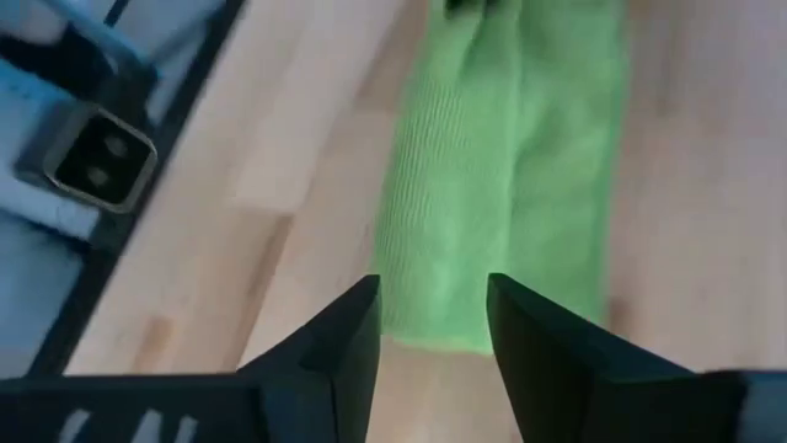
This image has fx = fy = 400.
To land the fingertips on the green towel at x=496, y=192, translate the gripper 0.033 meters to the right, 0.008 meters up and 0.069 meters forward.
